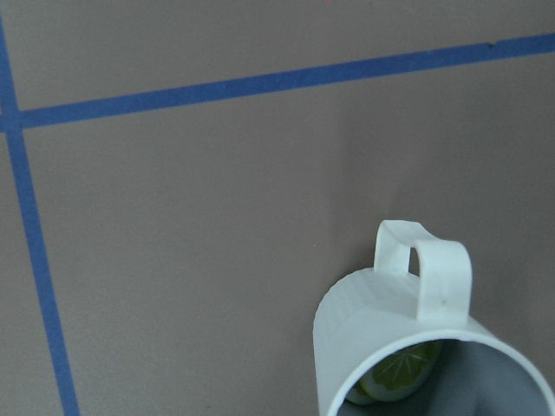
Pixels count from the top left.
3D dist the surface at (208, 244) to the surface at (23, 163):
11 centimeters
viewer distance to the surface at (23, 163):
23 centimeters
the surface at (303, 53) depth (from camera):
22 centimeters
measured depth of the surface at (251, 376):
24 centimeters
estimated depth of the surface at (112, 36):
22 centimeters
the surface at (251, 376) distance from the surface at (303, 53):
19 centimeters
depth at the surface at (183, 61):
22 centimeters
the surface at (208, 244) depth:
23 centimeters
